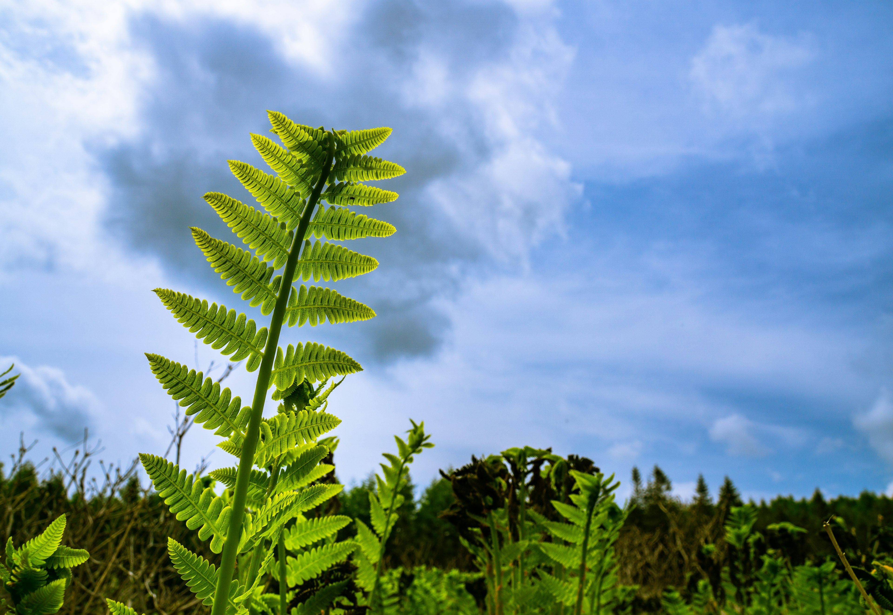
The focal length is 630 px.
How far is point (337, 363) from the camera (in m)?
0.362
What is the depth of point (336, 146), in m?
0.391
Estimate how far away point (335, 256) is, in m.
0.381
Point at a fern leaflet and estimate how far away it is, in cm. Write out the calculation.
Position in the image: (217, 327)
Opposite edges: (154, 290), (262, 353)
Apparent size = √((262 - 154)² + (353 - 290)²) = 125 px
Physical size ≈ 7.0 cm
Depth = focal length · physical size / apparent size = 630 · 7.0 / 125 = 35.3 cm
